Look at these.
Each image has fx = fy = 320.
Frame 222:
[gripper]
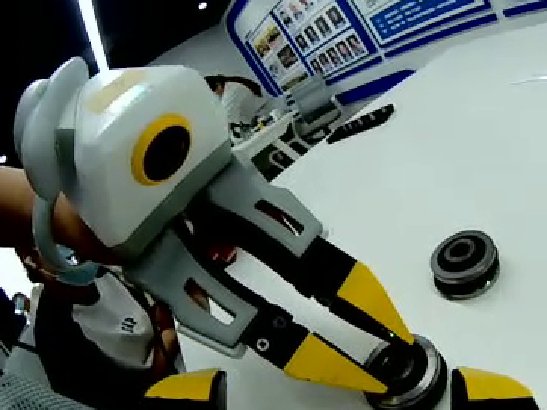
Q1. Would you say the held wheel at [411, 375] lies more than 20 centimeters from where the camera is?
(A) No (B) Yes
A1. A

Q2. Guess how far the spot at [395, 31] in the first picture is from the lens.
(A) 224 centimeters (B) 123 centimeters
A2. A

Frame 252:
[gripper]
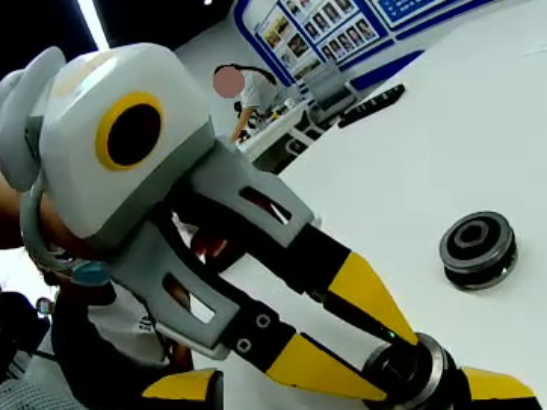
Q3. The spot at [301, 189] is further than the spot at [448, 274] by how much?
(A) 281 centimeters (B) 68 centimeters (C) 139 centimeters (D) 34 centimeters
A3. D

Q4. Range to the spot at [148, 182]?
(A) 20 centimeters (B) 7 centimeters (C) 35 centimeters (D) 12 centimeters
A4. D

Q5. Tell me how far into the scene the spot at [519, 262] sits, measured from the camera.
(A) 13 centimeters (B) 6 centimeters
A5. A

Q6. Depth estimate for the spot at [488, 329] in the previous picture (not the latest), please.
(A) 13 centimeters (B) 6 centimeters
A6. A

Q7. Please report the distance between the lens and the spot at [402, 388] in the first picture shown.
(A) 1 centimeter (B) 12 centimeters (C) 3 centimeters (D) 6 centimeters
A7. B

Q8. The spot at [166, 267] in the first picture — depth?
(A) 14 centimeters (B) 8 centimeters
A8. A

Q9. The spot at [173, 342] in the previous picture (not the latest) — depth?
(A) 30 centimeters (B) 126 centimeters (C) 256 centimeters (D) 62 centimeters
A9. D

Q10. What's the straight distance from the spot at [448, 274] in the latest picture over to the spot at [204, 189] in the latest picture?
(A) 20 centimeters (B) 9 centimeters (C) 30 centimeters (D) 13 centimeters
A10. D

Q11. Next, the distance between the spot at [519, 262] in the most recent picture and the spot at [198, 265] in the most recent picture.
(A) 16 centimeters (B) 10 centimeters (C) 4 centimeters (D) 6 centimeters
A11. A

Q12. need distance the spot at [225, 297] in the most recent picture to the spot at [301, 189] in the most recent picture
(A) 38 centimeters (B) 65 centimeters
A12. A

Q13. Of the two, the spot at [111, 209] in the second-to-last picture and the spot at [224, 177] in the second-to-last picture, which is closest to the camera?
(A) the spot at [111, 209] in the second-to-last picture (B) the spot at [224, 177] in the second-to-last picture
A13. A

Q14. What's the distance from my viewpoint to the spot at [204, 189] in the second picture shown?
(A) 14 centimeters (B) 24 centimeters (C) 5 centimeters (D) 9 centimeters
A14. A

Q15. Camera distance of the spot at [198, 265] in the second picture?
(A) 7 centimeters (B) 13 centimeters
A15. B

